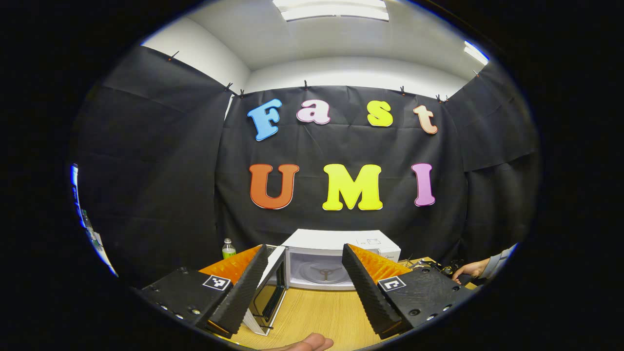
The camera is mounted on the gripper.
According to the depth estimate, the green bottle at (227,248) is 499 millimetres from the camera.
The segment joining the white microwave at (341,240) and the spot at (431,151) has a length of 810 millimetres.
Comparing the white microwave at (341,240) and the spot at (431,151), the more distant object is the spot at (431,151).
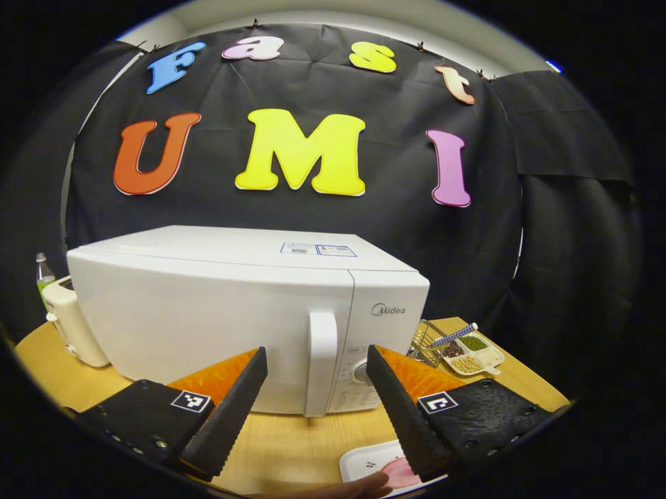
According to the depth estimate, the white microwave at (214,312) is 149 millimetres from the camera.
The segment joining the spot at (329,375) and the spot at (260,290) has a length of 101 millimetres.
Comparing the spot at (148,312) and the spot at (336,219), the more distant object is the spot at (336,219).
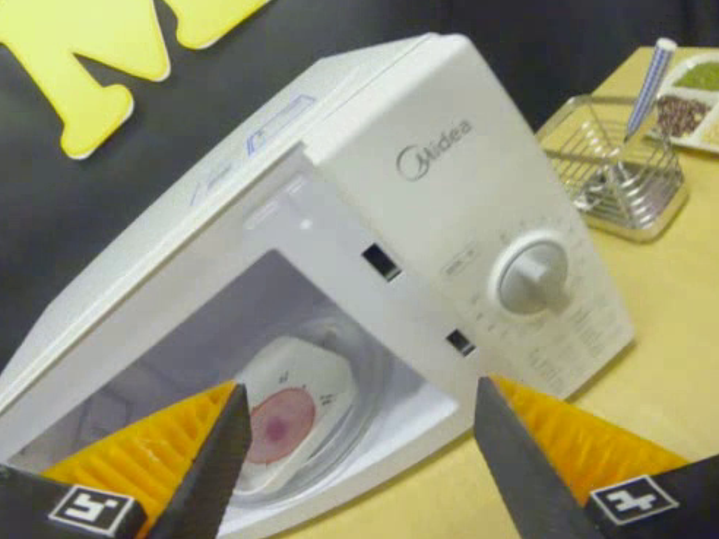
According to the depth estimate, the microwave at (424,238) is 189 millimetres from the camera.
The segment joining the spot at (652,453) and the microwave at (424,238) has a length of 128 millimetres.
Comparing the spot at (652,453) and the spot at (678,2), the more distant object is the spot at (678,2).
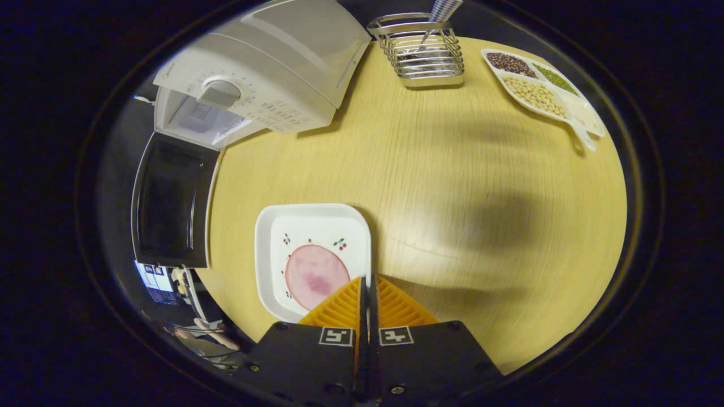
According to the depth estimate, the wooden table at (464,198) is 123 millimetres from the camera.
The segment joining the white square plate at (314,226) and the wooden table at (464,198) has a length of 140 millimetres.
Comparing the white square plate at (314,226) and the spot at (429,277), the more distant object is the white square plate at (314,226).
